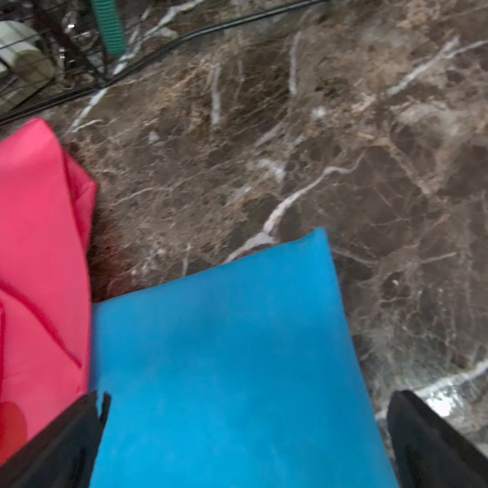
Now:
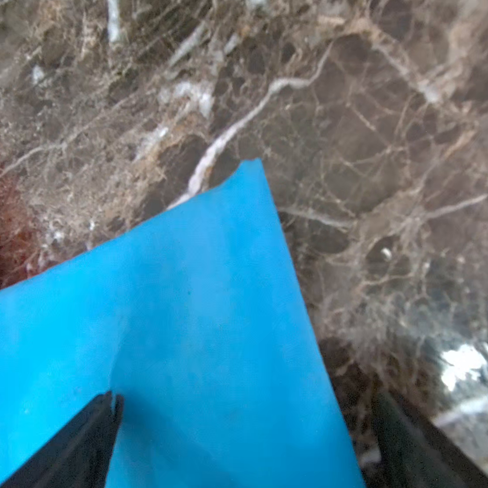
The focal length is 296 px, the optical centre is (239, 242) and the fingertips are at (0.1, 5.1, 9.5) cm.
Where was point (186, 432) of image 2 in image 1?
[264, 405]
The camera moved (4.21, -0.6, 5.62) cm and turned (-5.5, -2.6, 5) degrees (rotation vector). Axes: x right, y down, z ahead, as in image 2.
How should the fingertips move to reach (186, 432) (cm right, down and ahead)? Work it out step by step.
Match in image 1: (264, 405)
Lens distortion: small
Without the rotation = (264, 405) rotated by (5.5, 2.6, -5) degrees = (288, 367)
Shift in x = 288 - 186 = 102 px
Pixels from centre = 288 - 239 = 49 px
Depth = (focal length * move right - pixels from centre * move ahead) / shift = (296 * 4.21 - 49 * 5.62) / 102 = (1246.16 - 275.38) / 102 = 970.78 / 102 = 9.5 cm
Right of the camera ≈ -1.7 cm
Down from the camera ≈ 5.7 cm
From the fingertips = (right, down, depth) - fingertips = (-1.7, 5.7, 9.5) - (0.1, 5.1, 9.5) = (-1.8, 0.6, 0.0) cm
Is that point where the fingertips would close? yes
